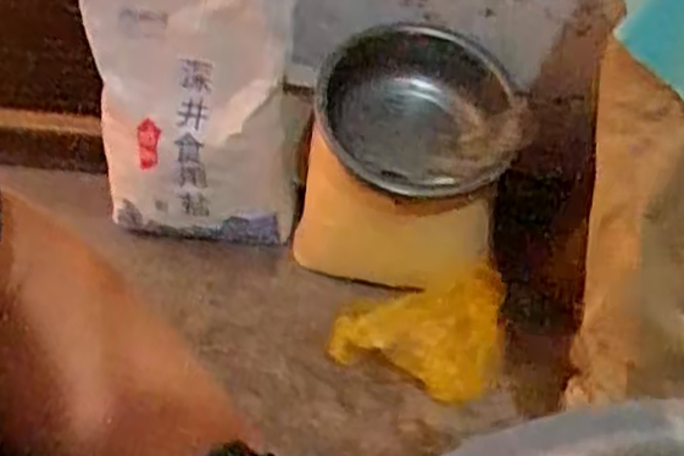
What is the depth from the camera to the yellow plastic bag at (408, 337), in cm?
143.2
